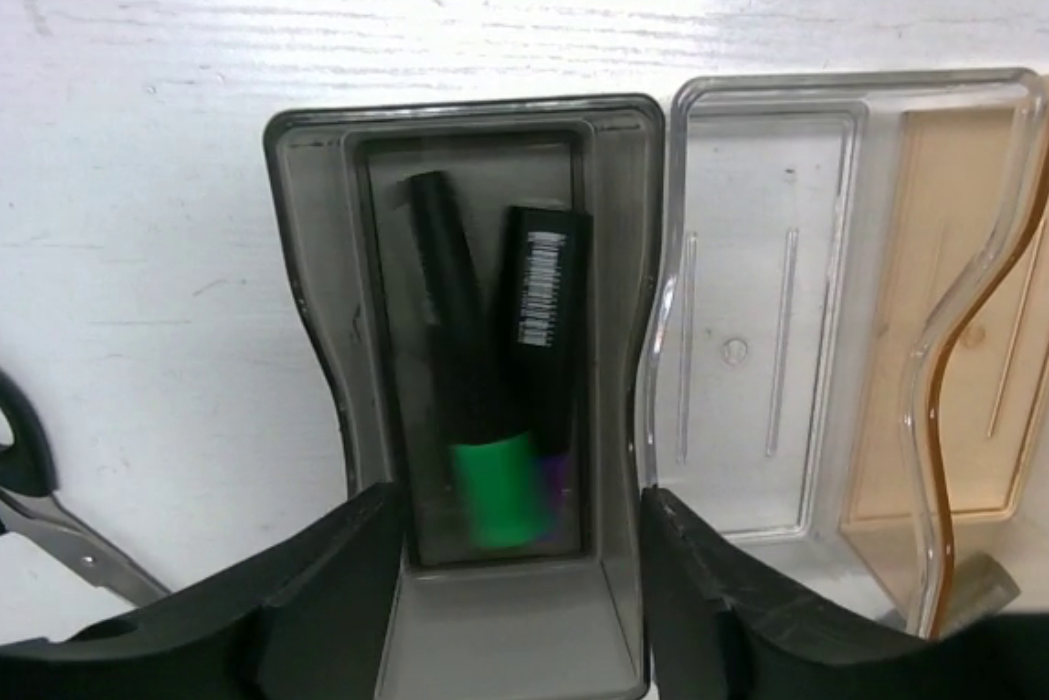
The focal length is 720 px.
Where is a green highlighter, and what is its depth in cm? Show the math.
Pixel: (487, 434)
Edge pixels: (413, 176), (517, 545)
Size in the image = sqrt((517 - 413)**2 + (545 - 176)**2) = 383 px
True size ~ 11.5 cm
Distance from the camera = focal length * true size / size in the image = 720 * 11.5 / 383 = 21.6 cm
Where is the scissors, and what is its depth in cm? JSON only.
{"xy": [15, 483], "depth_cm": 22.4}
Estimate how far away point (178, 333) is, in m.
0.217
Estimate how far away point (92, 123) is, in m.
0.193
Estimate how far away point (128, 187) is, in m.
0.200
